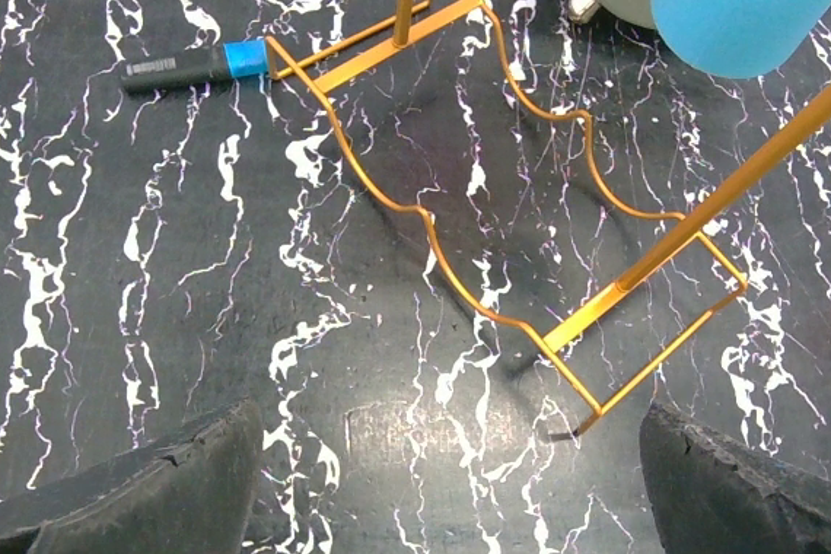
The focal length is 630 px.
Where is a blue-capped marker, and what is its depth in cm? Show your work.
Position in the image: (232, 61)
Opposite edges: (121, 77), (265, 56)
Size in the image = √((265 - 121)² + (77 - 56)²) = 146 px
Real size ≈ 10.0 cm
Distance = focal length · real size / size in the image = 630 · 10.0 / 146 = 43.2 cm
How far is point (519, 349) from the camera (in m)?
0.44
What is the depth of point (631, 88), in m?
0.53
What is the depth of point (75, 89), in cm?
43.6
